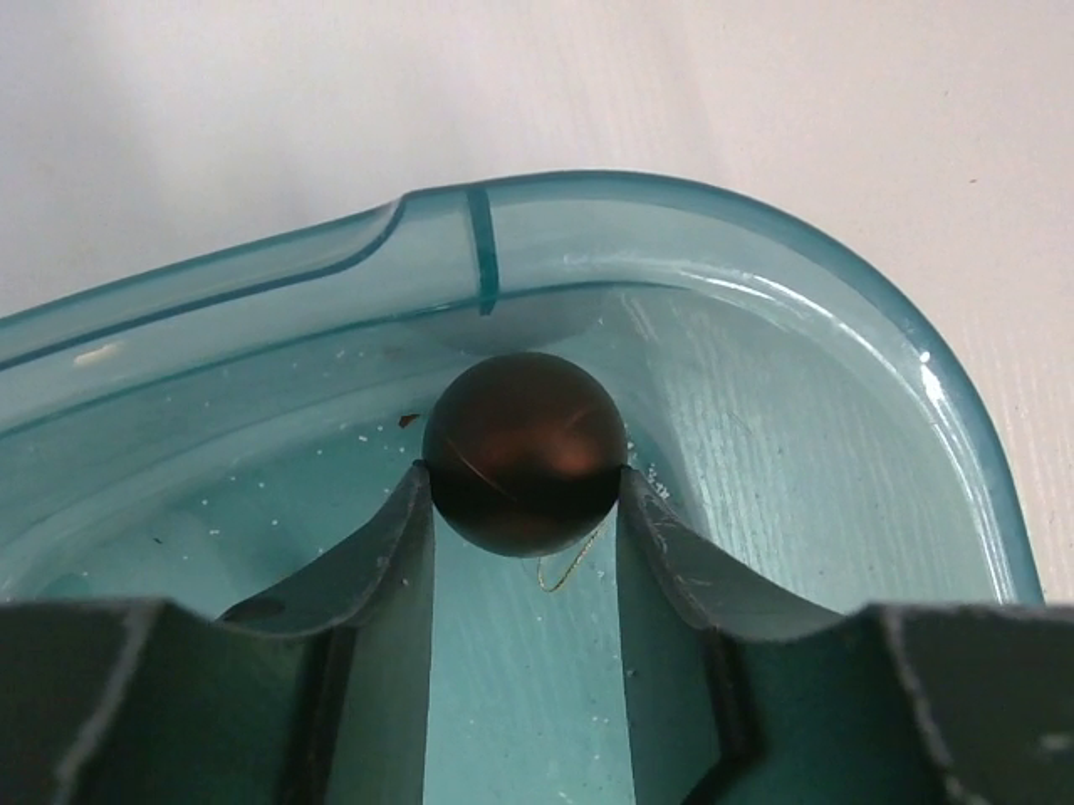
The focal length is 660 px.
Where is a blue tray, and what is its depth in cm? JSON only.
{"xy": [957, 455], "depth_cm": 20.7}
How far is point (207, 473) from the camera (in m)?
0.165
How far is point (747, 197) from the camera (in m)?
0.188
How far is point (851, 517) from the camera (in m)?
0.202
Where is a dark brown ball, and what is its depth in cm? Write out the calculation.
Location: (524, 440)
Edges: (525, 353), (525, 557)
Apparent size = 557 - 353 = 204 px
True size: about 4.6 cm
Depth = focal length * true size / apparent size = 660 * 4.6 / 204 = 14.9 cm
